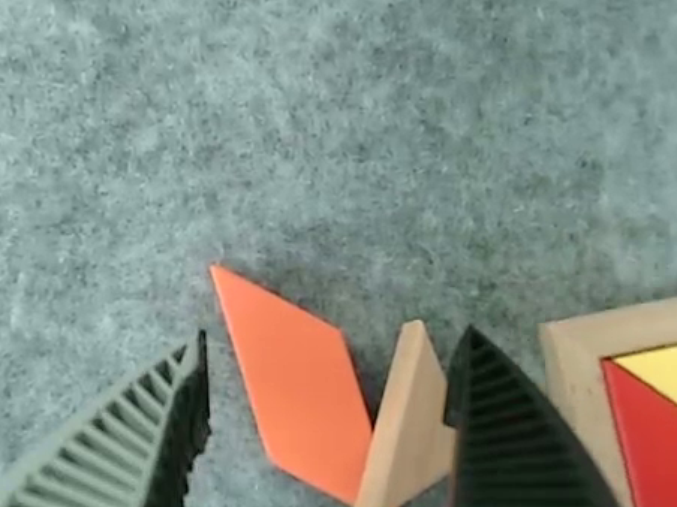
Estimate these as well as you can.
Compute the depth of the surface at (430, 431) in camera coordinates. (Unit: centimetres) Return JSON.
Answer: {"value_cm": 16.0}
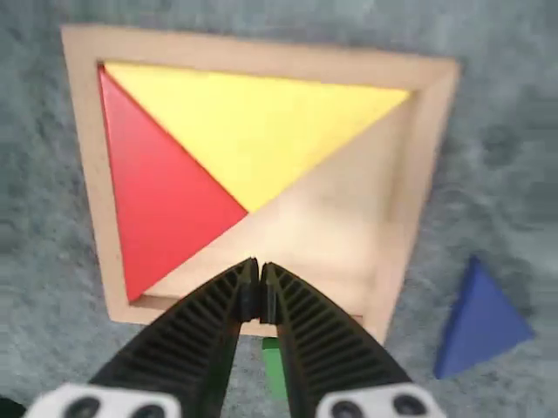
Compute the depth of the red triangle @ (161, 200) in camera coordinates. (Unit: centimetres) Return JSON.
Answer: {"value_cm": 15.4}
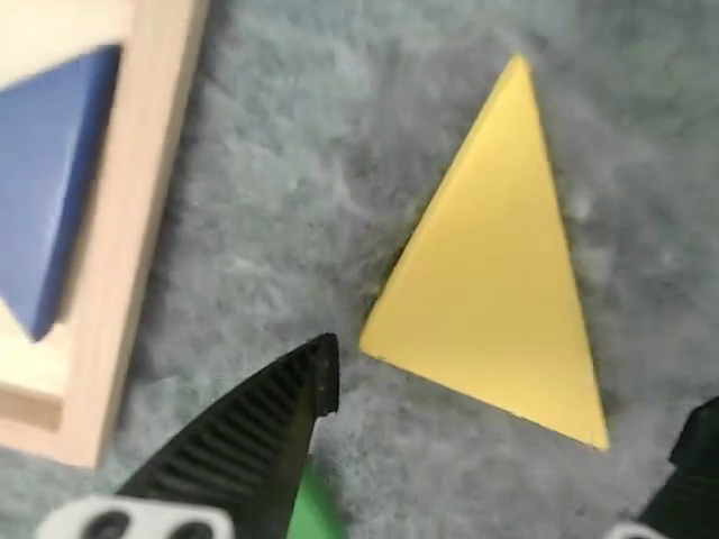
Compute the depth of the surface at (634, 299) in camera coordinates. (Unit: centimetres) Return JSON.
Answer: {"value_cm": 12.2}
